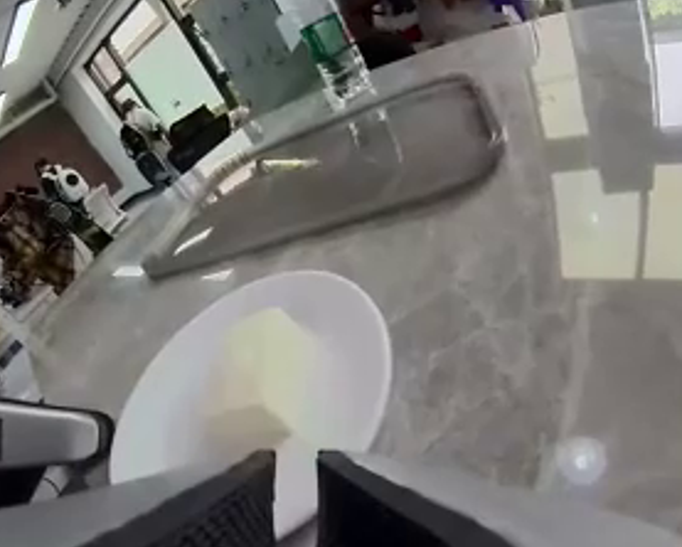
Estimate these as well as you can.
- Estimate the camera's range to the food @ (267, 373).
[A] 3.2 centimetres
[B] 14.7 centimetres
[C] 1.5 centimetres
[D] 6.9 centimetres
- B
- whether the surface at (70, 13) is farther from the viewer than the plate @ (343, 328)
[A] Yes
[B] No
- A
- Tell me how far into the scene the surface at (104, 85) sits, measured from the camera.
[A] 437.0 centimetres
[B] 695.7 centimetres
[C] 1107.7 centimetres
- A
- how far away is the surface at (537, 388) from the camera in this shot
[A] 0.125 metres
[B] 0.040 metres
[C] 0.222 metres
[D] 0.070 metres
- A
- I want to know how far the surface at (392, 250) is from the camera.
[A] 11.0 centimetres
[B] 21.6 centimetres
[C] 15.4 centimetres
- B
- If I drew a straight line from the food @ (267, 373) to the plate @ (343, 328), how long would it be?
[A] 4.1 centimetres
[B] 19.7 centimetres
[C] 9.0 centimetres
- A
